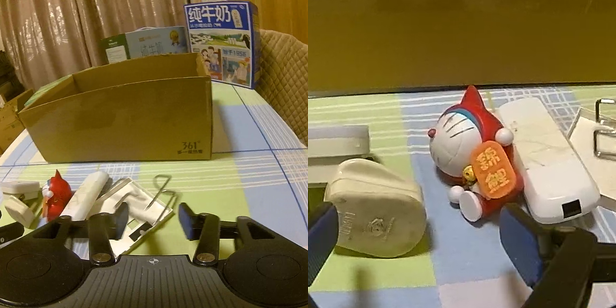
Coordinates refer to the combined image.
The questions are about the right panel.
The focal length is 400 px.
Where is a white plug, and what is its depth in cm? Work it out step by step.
Position in the image: (378, 209)
Edges: (324, 195), (427, 224)
Size in pixels = sqrt((427 - 324)^2 + (224 - 195)^2) = 107 px
Actual size: about 5.1 cm
Distance from the camera = focal length * actual size / size in pixels = 400 * 5.1 / 107 = 19.1 cm
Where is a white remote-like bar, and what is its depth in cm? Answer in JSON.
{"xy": [549, 169], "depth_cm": 21.6}
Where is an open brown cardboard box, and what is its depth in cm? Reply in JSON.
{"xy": [485, 14], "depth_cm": 28.0}
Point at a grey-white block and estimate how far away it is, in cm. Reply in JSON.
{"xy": [308, 150], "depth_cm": 18.8}
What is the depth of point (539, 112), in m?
0.262
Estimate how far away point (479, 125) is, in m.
0.219
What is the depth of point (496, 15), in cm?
28.1
